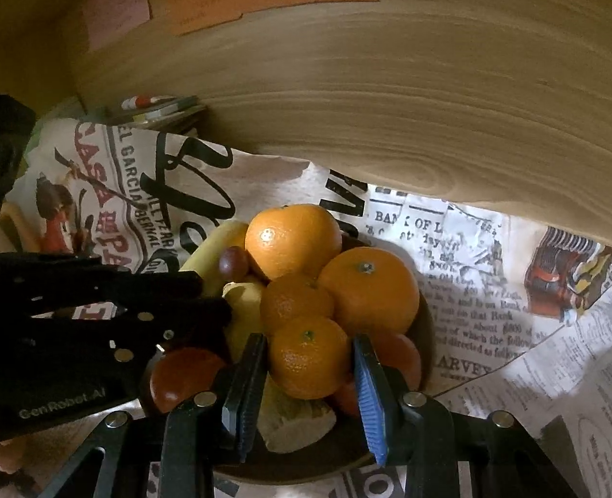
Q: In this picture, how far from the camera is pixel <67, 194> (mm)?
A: 259 mm.
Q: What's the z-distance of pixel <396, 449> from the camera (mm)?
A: 60 mm.
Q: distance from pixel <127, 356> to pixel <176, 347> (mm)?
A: 59 mm.
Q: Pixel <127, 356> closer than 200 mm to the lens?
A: Yes.
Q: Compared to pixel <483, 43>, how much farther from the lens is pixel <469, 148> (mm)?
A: 59 mm.
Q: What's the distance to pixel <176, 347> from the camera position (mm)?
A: 141 mm.
